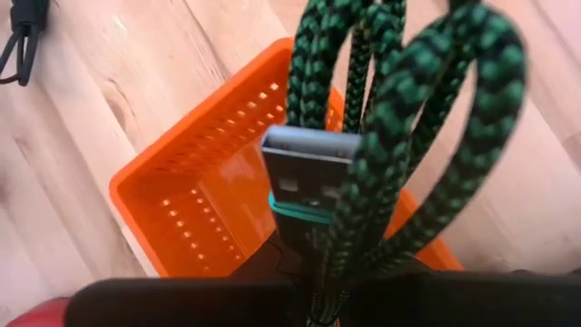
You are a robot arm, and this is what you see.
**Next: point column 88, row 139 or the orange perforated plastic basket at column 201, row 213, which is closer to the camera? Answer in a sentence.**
Between the orange perforated plastic basket at column 201, row 213 and point column 88, row 139, the nearer to the camera turns out to be the orange perforated plastic basket at column 201, row 213.

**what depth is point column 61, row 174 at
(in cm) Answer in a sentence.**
By my estimate, point column 61, row 174 is 23.2 centimetres from the camera.

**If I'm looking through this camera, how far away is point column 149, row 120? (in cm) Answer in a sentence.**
From where the picture was taken, point column 149, row 120 is about 21.2 centimetres away.

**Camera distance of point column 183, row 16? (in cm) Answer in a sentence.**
Point column 183, row 16 appears at a camera distance of 20.2 centimetres.

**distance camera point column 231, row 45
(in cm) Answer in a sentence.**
The range from the camera to point column 231, row 45 is 19.6 centimetres.

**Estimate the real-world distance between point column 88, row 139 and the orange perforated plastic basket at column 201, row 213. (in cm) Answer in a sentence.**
A straight line from point column 88, row 139 to the orange perforated plastic basket at column 201, row 213 would be 12.2 centimetres long.

